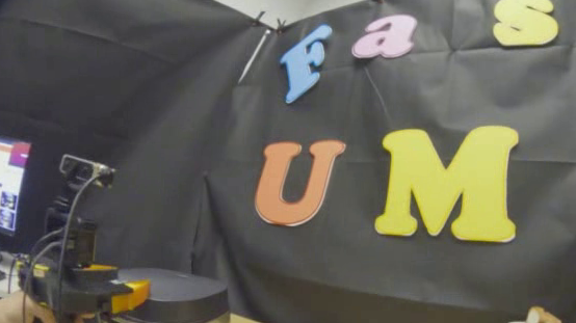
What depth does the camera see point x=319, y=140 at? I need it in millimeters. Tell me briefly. That's 1088 millimetres.
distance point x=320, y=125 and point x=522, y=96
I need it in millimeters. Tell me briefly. Estimated: 622 millimetres.
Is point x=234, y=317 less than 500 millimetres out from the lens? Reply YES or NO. NO.
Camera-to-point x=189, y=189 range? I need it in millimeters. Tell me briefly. I'd say 1365 millimetres.
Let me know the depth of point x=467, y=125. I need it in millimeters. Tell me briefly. I'd say 761 millimetres.
